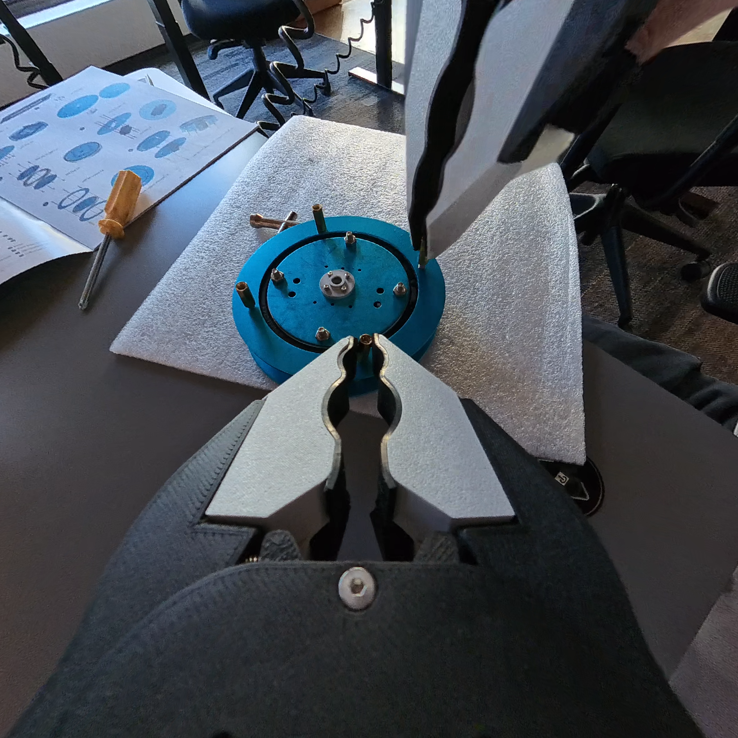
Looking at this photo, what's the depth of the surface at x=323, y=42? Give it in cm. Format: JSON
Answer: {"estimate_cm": 221.5}
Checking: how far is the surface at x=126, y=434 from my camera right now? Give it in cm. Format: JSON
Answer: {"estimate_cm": 17.9}
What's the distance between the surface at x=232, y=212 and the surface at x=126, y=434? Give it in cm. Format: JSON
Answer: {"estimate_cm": 18.9}
